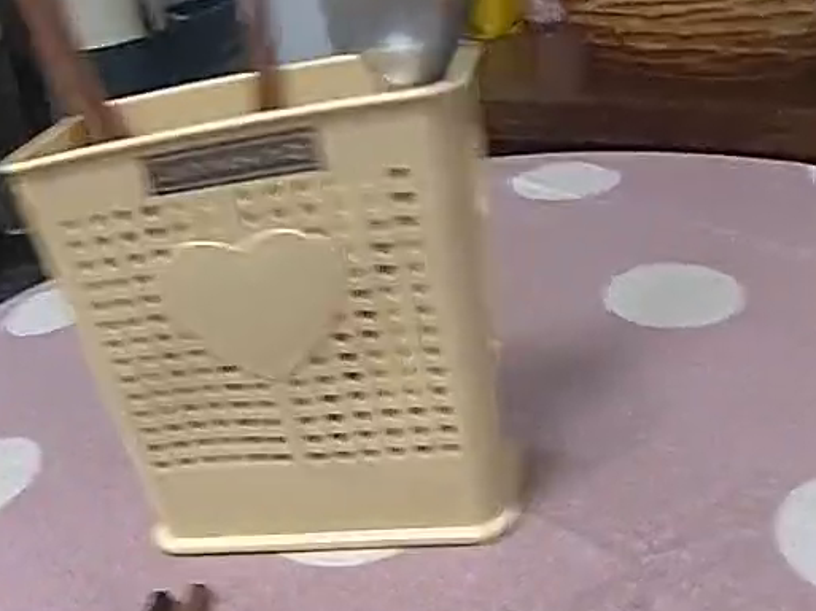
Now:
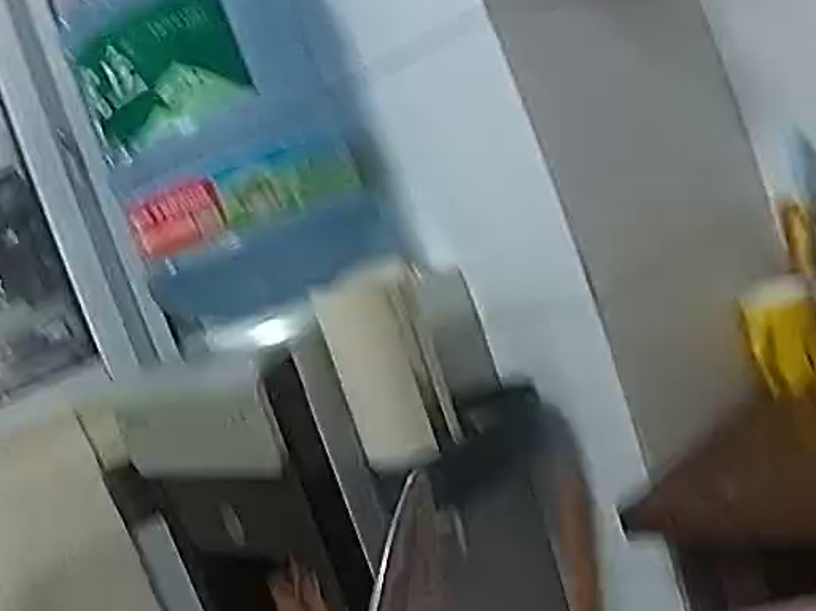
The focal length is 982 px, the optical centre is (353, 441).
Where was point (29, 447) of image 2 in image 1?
out of view
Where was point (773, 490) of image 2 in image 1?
hidden
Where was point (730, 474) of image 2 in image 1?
hidden
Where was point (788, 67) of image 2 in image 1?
out of view
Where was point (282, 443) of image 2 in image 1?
out of view
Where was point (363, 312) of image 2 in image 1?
out of view
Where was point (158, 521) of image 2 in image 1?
out of view
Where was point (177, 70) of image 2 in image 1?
out of view
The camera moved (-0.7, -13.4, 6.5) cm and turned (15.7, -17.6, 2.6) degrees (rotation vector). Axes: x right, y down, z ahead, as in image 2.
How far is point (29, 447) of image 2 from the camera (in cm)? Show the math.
Same point in image 1: out of view, so can't triangulate
Depth ≈ 109.2 cm
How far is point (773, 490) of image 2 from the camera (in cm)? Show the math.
Same point in image 1: hidden, so can't triangulate
Depth ≈ 79.9 cm
